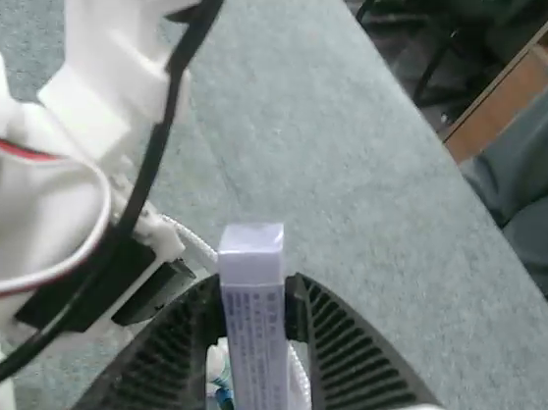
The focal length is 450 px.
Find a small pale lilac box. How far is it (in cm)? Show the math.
Location: (252, 332)
Edges: (226, 329), (283, 327)
Size in pixels = √((283 − 226)² + (329 − 327)²) = 57 px
Physical size ≈ 1.7 cm
Depth = focal length × physical size / size in pixels = 450 × 1.7 / 57 = 13.4 cm
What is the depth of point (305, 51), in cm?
55.9
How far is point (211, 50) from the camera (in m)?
0.51
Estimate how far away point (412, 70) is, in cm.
175.6
